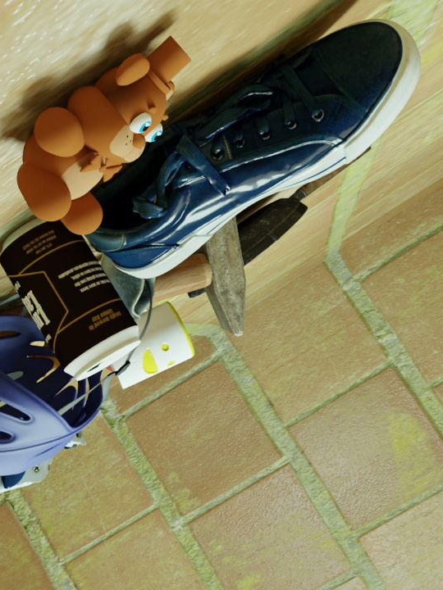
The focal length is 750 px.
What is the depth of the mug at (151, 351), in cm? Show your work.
Edges: (116, 377), (192, 342)
Actual size ≈ 11.1 cm
Size in the image = √((192 - 116)² + (377 - 342)²) = 84 px
Distance = focal length × actual size / size in the image = 750 × 11.1 / 84 = 99.1 cm
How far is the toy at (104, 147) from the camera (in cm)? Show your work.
Edges: (169, 37), (45, 221)
Actual size ≈ 13.5 cm
Size in the image = √((169 - 45)² + (221 - 37)²) = 222 px
Distance = focal length × actual size / size in the image = 750 × 13.5 / 222 = 45.6 cm
